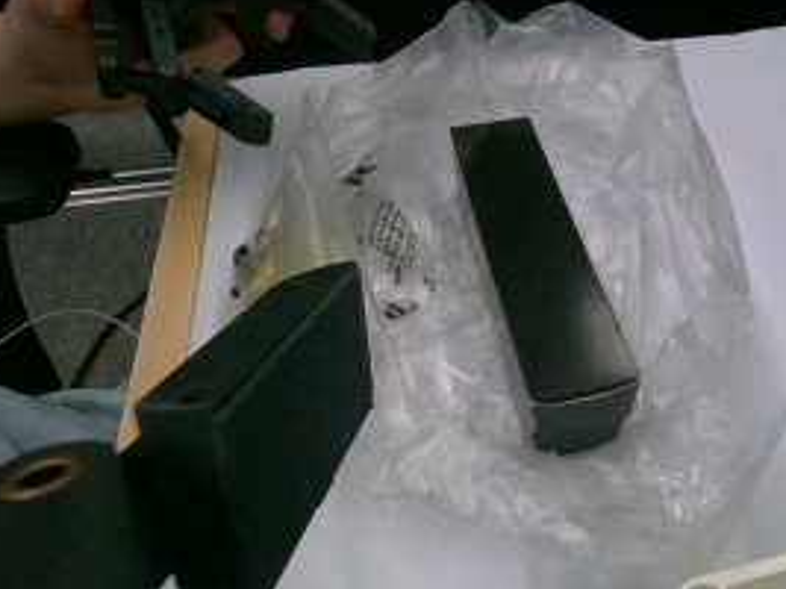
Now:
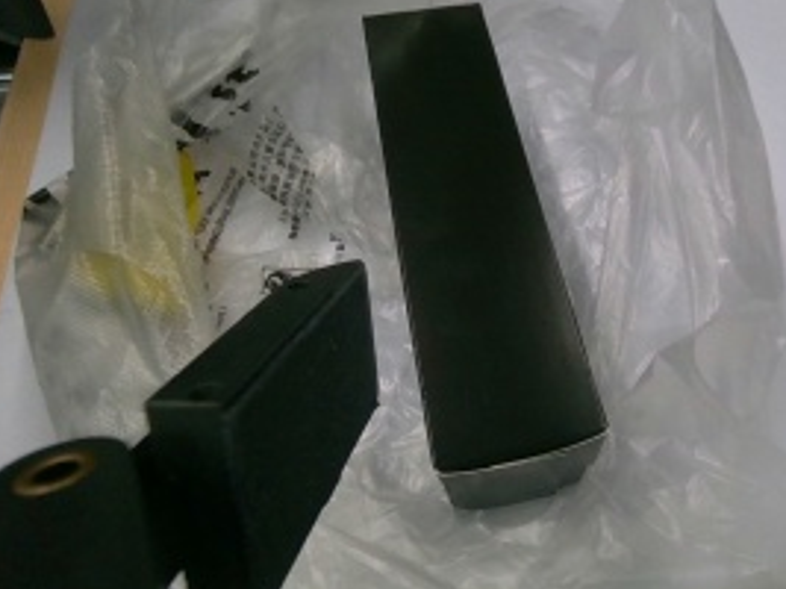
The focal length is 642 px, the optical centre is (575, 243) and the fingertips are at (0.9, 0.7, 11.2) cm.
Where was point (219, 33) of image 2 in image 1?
[353, 141]
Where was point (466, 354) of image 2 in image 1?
[546, 335]
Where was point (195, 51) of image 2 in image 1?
[339, 153]
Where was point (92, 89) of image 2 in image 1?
[298, 171]
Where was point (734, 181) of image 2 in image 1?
[712, 221]
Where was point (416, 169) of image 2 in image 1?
[498, 223]
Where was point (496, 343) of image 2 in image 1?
[564, 328]
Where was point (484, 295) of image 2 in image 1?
[553, 300]
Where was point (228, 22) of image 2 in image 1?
[360, 133]
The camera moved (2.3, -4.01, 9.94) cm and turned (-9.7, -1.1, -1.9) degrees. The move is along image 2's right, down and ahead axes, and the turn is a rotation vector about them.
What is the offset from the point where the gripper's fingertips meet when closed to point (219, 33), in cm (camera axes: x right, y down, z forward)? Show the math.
In image 1: (353, 141)
Lens distortion: small
Without the rotation = (353, 141) rotated by (9.7, 1.1, 1.9) degrees = (363, 19)
Disparity in x = 363 - 219 = 144 px
Pixels from centre = 363 - 575 = -212 px
Depth = (focal length * move right - pixels from centre * move ahead) / disparity = (642 * 2.3 - (-212) * 9.94) / 144 = (1476.6 - (-2107.28)) / 144 = 3583.88 / 144 = 24.9 cm
Right of the camera ~ -14.0 cm
Down from the camera ~ -8.2 cm
Offset = (right, down, depth) - fingertips = (-14.0, -8.2, 24.9) - (0.9, 0.7, 11.2) = (-14.9, -8.9, 13.7) cm
Between the fingers? no
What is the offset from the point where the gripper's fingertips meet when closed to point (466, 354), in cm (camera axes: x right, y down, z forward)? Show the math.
In image 1: (546, 335)
Lens distortion: small
Without the rotation = (546, 335) rotated by (9.7, 1.1, 1.9) degrees = (557, 225)
Disparity in y = 225 - 354 = -129 px
Pixels from centre = 225 - 243 = -18 px
Depth = (focal length * move down - pixels from centre * move ahead) / disparity = (642 * (-4.01) - (-18) * 9.94) / (-129) = (-2574.42 - (-178.92)) / (-129) = -2395.5 / (-129) = 18.6 cm
Right of the camera = (x - centre x) * depth / focal length = (466 - 575) * 18.6 / 642 = -3.2 cm
Down from the camera = (y - centre y) * depth / focal length = (354 - 243) * 18.6 / 642 = 3.2 cm
Offset = (right, down, depth) - fingertips = (-3.2, 3.2, 18.6) - (0.9, 0.7, 11.2) = (-4.1, 2.5, 7.4) cm
Between the fingers? no
